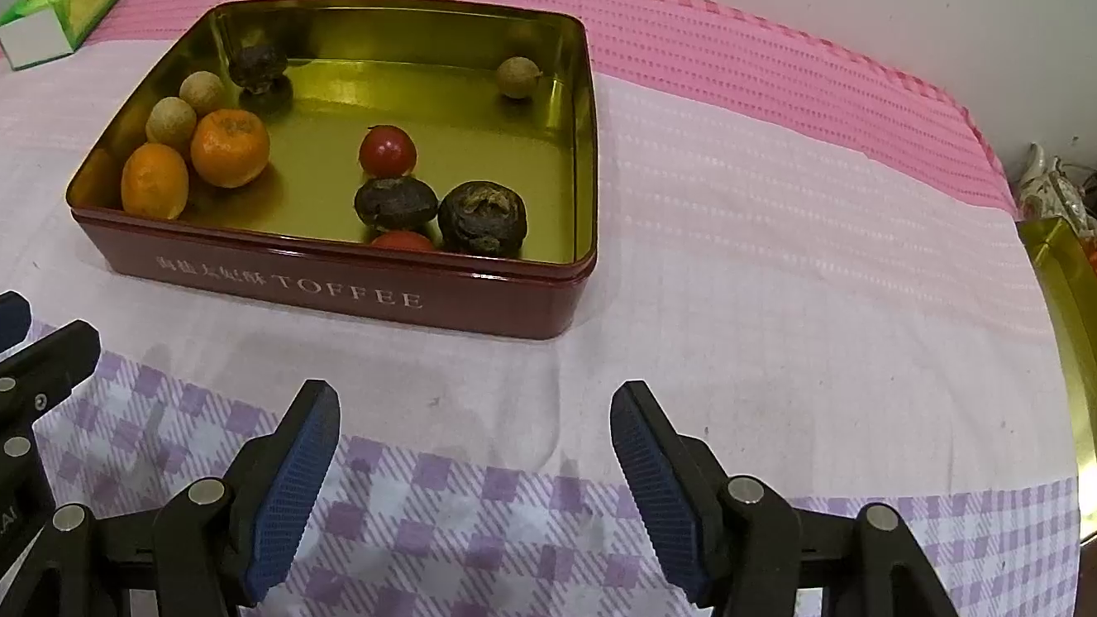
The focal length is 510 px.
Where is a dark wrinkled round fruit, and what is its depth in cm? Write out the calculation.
Position in the image: (484, 216)
Endpoints: (439, 214), (526, 222)
Apparent size = sqrt((526 - 439)^2 + (222 - 214)^2) = 87 px
Actual size ≈ 3.7 cm
Depth = focal length * actual size / apparent size = 510 * 3.7 / 87 = 21.7 cm
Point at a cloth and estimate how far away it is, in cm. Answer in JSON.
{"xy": [814, 275], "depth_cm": 23.0}
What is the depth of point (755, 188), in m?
0.263
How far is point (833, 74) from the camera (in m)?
0.344
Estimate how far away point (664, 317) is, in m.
0.214
